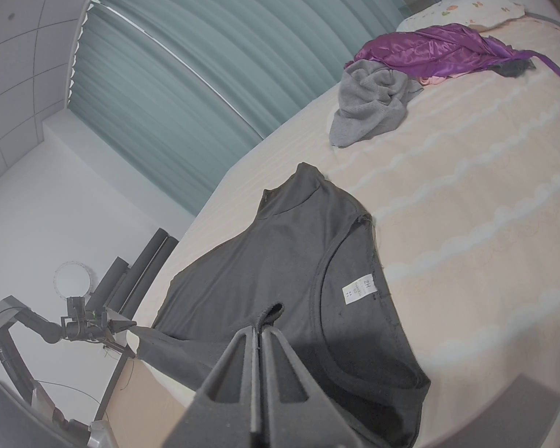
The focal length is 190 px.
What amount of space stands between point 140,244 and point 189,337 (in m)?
2.306

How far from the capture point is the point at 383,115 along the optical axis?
278mm

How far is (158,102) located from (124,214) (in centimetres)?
141.2

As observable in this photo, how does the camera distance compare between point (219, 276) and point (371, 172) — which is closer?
point (371, 172)

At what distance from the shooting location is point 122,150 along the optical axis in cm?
195.4

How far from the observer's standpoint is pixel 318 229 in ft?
0.851

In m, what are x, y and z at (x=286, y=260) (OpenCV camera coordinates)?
(0.010, 0.052, 0.263)

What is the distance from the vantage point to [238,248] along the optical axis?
380mm

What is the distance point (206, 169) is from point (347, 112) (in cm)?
196.7

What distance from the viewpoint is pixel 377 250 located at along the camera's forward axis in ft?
0.598

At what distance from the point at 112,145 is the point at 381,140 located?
312.4cm

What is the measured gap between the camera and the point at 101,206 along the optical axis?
5.626 feet

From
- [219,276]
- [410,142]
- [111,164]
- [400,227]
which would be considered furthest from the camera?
[111,164]

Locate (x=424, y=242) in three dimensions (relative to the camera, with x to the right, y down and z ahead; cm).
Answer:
(13.3, 1.6, 15.2)

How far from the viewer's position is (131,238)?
1.904m

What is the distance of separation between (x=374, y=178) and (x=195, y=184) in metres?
2.336

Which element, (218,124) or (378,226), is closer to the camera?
(378,226)

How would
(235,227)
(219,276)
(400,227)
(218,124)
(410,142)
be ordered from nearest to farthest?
(400,227), (410,142), (219,276), (235,227), (218,124)

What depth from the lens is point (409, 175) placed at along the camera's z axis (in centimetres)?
21.0

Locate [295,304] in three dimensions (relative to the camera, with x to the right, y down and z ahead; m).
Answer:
(0.019, 0.090, 0.202)

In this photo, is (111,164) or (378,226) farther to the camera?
(111,164)

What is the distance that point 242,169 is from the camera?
3.641ft

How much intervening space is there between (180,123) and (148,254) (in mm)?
1559
